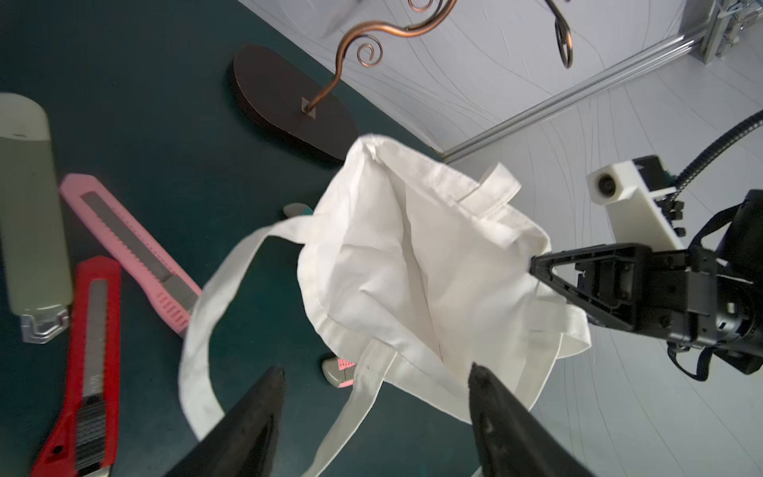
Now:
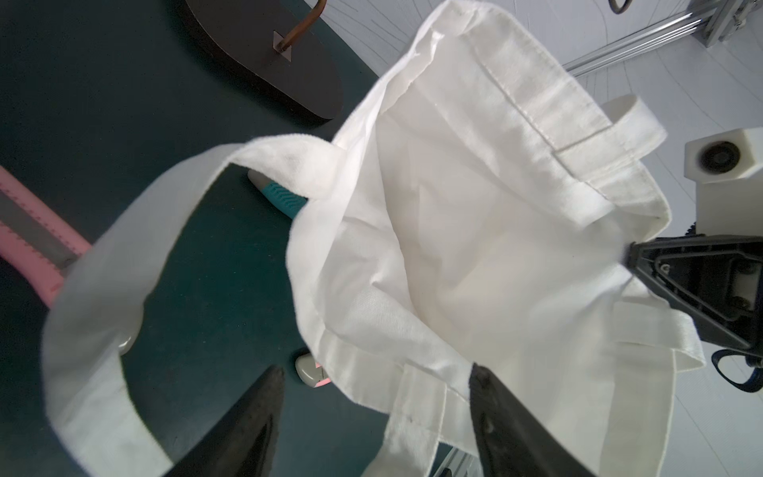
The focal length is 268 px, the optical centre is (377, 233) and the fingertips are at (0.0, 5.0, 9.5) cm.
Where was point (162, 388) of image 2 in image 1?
[223, 373]
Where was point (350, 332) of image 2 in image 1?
[342, 319]
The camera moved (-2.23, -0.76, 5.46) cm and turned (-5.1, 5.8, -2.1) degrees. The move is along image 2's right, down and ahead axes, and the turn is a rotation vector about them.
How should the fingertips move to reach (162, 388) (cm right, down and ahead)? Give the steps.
Match in image 1: (223, 373)
Lens distortion: small
Without the rotation = (223, 373) rotated by (5.1, -5.8, 2.1) degrees = (187, 346)
Disparity in y = 346 − 388 = -42 px
Pixels from centre = 346 − 233 = 113 px
Depth = (focal length × move down − pixels from centre × move ahead) / disparity = (268 × (-0.76) − 113 × 5.46) / (-42) = (-203.68 − 616.98) / (-42) = -820.66 / (-42) = 19.5 cm
Right of the camera ≈ -15.7 cm
Down from the camera ≈ 10.6 cm
Offset = (right, down, depth) − fingertips = (-15.7, 10.6, 19.5) − (0.0, 5.0, 9.5) = (-15.7, 5.6, 10.0) cm
Between the fingers? no
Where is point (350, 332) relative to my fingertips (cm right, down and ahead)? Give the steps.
Match in image 1: (342, 319)
Lens distortion: small
Without the rotation = (342, 319) rotated by (5.1, -5.8, 2.1) degrees = (312, 293)
Disparity in y = 293 − 332 = -39 px
Pixels from centre = 293 − 233 = 60 px
Depth = (focal length × move down − pixels from centre × move ahead) / disparity = (268 × (-0.76) − 60 × 5.46) / (-39) = (-203.68 − 327.6) / (-39) = -531.28 / (-39) = 13.6 cm
Right of the camera ≈ -1.4 cm
Down from the camera ≈ 4.7 cm
Offset = (right, down, depth) − fingertips = (-1.4, 4.7, 13.6) − (0.0, 5.0, 9.5) = (-1.4, -0.3, 4.1) cm
Between the fingers? no
